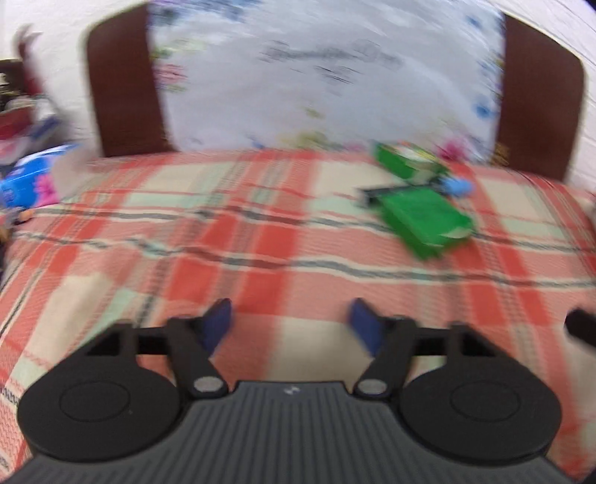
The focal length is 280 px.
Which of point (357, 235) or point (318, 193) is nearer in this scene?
point (357, 235)

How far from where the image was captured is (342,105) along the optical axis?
0.307 m

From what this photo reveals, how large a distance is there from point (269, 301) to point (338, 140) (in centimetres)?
25.4

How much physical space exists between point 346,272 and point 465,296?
81 millimetres

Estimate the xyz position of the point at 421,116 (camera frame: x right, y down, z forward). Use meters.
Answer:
(0.166, -0.155, 0.298)

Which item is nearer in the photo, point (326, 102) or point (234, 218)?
point (234, 218)

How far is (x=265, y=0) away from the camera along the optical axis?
9.21 inches

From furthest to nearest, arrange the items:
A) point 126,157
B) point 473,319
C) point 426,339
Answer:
point 126,157
point 473,319
point 426,339

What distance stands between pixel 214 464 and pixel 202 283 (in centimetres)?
14.0

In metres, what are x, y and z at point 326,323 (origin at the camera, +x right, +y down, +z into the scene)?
(0.020, 0.046, 0.145)

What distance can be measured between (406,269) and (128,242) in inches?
8.15

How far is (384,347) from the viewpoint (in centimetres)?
7.7

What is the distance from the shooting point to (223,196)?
242 millimetres

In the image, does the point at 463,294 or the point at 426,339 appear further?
the point at 463,294

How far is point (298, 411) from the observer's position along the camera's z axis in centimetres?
4.9

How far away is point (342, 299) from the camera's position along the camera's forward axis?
156 millimetres

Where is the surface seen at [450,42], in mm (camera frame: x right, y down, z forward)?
(195, -238, 230)

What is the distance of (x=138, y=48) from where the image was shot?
0.903 feet

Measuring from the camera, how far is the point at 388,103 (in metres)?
0.296

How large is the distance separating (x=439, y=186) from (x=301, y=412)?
0.794 ft

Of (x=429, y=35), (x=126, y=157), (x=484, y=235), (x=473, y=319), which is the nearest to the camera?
(x=473, y=319)

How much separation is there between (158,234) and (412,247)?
191 mm

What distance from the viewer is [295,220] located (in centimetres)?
21.4
